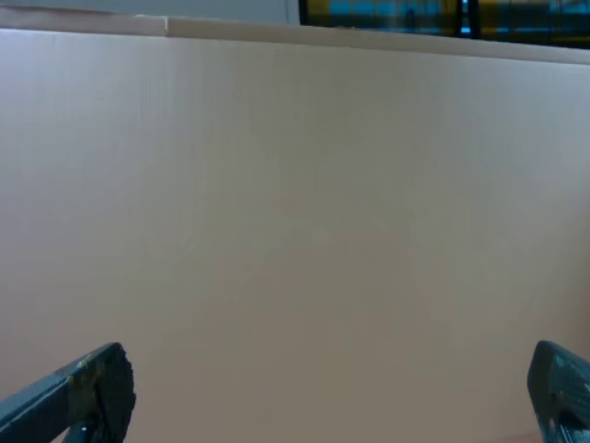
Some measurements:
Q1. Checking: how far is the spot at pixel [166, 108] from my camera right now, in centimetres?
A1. Approximately 63.5 centimetres.

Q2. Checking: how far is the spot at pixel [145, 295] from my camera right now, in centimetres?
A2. Approximately 62.5 centimetres.

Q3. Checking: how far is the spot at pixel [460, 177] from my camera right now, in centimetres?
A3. Approximately 71.2 centimetres.

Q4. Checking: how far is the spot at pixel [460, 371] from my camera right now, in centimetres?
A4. Approximately 70.3 centimetres.

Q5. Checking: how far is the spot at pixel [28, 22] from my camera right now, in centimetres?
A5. Approximately 61.0 centimetres.

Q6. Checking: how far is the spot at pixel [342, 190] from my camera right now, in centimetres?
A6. Approximately 67.6 centimetres.

